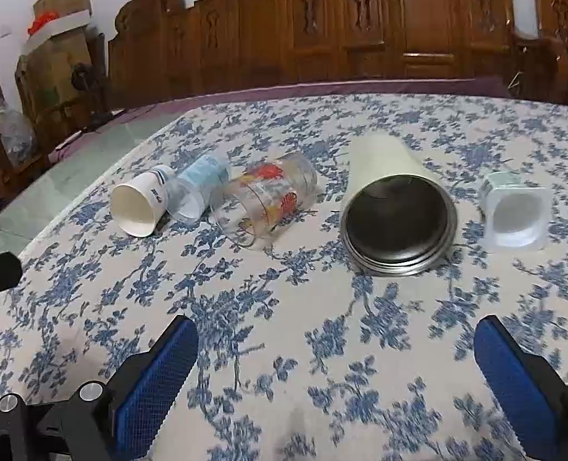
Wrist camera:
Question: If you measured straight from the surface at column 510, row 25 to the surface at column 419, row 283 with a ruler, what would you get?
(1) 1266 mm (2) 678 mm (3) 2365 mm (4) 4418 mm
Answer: 1

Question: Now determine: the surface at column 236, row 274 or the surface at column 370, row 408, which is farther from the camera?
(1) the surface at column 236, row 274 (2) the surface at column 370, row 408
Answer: 1

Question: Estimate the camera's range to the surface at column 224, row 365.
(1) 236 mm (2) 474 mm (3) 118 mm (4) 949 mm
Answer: 1

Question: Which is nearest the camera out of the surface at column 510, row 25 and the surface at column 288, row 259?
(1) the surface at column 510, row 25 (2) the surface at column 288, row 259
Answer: 2

